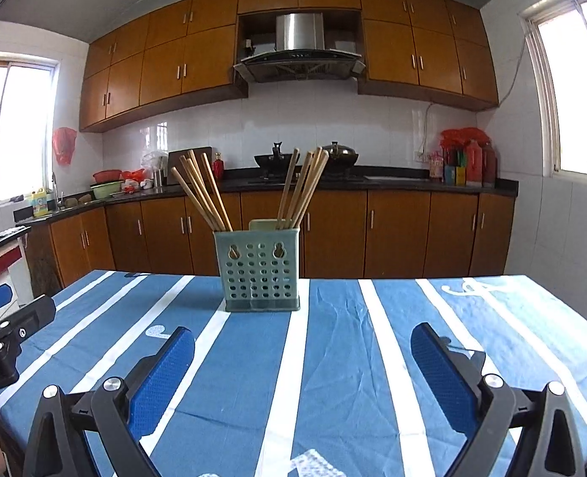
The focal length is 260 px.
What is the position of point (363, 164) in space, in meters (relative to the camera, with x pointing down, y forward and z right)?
(-0.589, 1.966, 0.549)

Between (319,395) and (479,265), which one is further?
(479,265)

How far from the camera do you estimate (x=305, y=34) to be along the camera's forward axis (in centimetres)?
144.8

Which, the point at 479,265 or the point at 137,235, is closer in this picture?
the point at 479,265

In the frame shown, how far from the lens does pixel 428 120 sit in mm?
1809

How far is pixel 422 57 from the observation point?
4.472 ft

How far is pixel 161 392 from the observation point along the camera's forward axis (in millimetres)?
75

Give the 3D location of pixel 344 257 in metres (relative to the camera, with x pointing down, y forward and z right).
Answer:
(0.115, 1.589, 0.314)

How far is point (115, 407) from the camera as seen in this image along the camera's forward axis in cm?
5.1

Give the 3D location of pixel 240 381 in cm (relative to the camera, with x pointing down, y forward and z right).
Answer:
(16.7, 27.0, -6.4)

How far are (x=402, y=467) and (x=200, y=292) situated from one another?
0.457m

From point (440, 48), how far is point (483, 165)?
95.5 cm

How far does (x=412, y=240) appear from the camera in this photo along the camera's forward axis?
1.520m

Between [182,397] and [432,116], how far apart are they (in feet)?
7.724

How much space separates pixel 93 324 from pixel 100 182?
2.162m

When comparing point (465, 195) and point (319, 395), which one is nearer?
point (319, 395)

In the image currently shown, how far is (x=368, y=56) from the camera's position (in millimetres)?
1416

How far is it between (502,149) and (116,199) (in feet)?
9.731

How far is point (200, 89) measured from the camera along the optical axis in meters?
1.561

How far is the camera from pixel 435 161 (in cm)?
179.4

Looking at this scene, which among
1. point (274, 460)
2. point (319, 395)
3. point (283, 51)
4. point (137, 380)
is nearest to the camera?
point (137, 380)

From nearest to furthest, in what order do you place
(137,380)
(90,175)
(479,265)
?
(137,380) → (479,265) → (90,175)

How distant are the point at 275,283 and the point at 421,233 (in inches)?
54.01
